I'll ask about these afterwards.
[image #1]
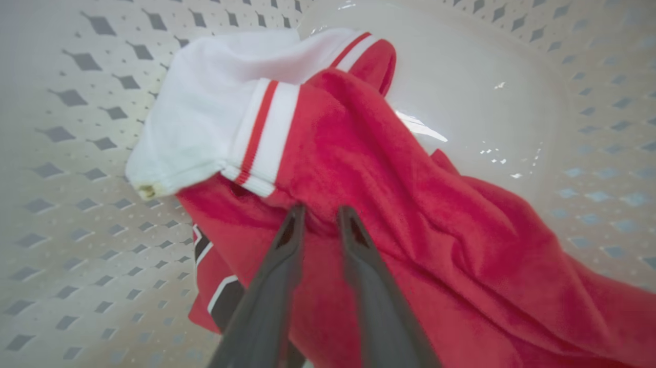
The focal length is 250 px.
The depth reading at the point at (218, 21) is 11.3 cm.
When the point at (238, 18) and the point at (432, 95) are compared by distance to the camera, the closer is the point at (238, 18).
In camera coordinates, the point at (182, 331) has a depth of 14.8 cm.
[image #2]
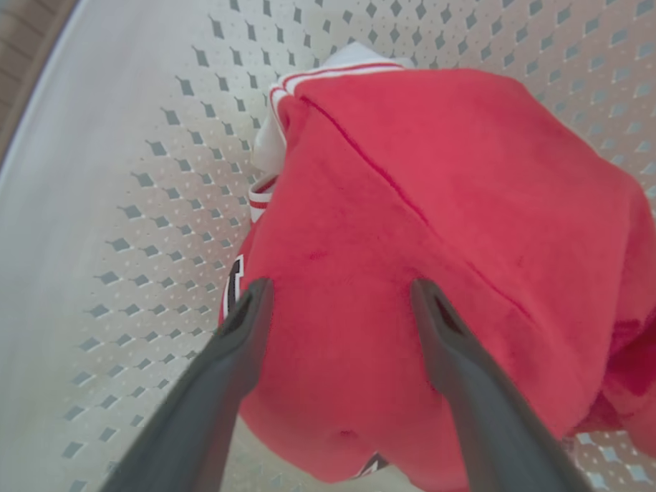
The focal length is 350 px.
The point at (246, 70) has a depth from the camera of 15.5 cm.
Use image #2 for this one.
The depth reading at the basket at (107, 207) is 12.3 cm.
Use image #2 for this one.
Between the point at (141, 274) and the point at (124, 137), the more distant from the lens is the point at (141, 274).
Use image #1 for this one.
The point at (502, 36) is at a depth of 13.0 cm.
